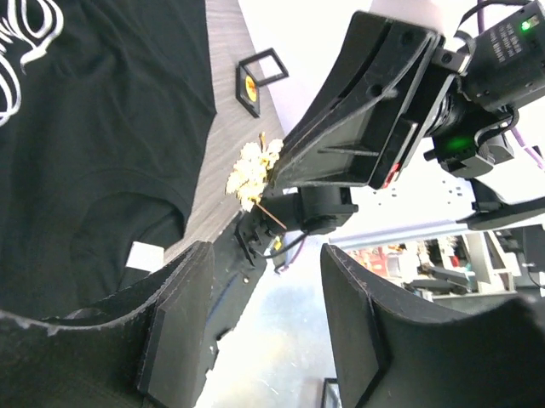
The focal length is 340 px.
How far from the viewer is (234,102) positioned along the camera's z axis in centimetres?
55.8

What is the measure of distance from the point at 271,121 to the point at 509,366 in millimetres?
683

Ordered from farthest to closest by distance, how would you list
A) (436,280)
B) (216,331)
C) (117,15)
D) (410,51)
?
(436,280)
(216,331)
(117,15)
(410,51)

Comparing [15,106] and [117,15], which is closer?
[15,106]

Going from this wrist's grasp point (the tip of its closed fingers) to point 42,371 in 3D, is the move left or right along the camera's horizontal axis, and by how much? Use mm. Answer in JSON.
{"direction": "left", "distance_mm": 27}

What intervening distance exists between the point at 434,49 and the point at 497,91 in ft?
0.27

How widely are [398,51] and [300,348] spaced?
53.6cm

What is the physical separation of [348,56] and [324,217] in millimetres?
296

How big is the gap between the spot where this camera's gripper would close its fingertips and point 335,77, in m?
0.12

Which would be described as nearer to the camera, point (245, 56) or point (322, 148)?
point (322, 148)

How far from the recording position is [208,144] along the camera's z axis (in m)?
0.46

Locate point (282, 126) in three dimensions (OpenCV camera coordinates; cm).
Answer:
(2.1, -18.7, 78.7)

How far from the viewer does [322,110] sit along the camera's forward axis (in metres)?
0.20

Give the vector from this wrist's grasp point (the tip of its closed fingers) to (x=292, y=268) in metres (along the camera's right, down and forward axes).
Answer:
(0.040, 0.100, 0.484)

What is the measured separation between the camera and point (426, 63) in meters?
0.19

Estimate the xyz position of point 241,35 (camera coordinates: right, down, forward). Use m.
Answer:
(-0.062, -0.329, 0.640)

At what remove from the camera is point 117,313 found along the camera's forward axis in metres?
0.07

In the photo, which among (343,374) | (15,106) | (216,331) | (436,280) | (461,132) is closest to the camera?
(343,374)

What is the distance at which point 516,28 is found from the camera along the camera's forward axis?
22.3 centimetres

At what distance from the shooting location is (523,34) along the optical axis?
0.22 m

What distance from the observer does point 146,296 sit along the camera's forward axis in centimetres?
8.4

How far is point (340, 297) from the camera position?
0.11m

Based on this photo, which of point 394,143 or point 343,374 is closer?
point 343,374

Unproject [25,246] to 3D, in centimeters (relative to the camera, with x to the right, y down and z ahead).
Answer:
(-16.5, 2.7, 22.0)

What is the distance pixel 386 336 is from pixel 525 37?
25.0 centimetres

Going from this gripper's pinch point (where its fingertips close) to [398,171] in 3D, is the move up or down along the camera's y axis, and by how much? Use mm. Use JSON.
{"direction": "up", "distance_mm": 42}

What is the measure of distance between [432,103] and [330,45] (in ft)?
1.78
